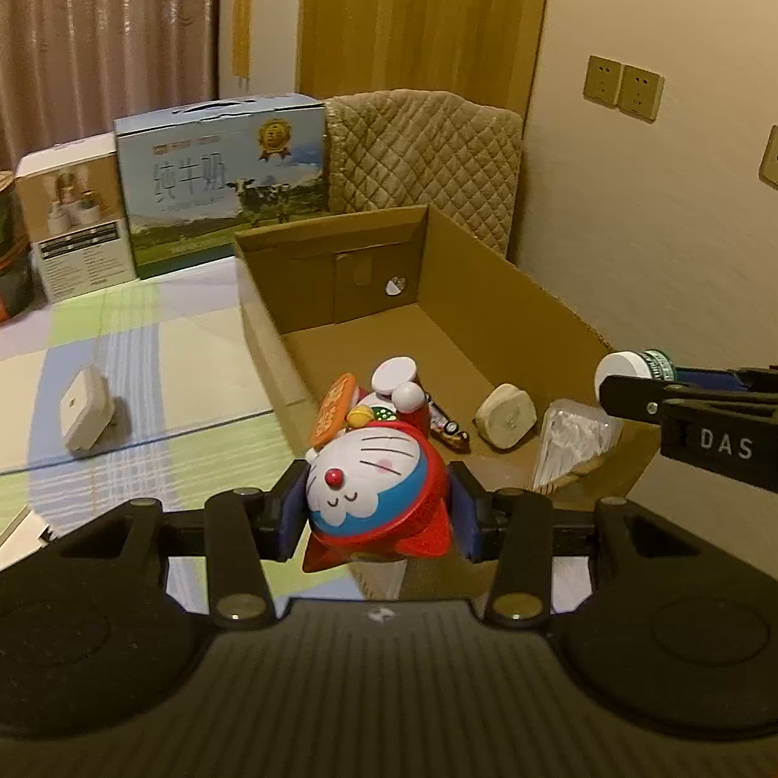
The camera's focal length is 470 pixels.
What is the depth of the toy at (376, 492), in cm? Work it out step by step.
Physical span ~ 4.0 cm
Edges: (307, 500), (446, 484)
Span in pixels = sqrt((446 - 307)**2 + (500 - 484)**2) = 140 px
Depth = focal length * physical span / span in pixels = 470 * 4.0 / 140 = 13.4 cm
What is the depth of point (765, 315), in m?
0.55
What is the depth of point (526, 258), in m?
1.02
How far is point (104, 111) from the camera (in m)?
1.12
